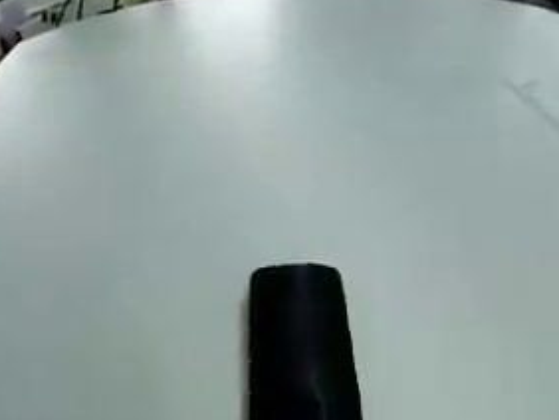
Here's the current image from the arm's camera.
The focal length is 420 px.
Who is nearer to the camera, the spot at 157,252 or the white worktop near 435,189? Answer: The nearer one is the spot at 157,252.
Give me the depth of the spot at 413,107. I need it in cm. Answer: The spot at 413,107 sits about 30.0 centimetres away.
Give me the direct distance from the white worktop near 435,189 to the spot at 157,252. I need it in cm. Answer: Roughly 15.3 centimetres in a straight line.
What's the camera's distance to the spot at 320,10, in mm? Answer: It's about 522 millimetres away.
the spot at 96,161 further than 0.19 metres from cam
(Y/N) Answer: Y
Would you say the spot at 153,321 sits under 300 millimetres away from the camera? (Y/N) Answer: Y
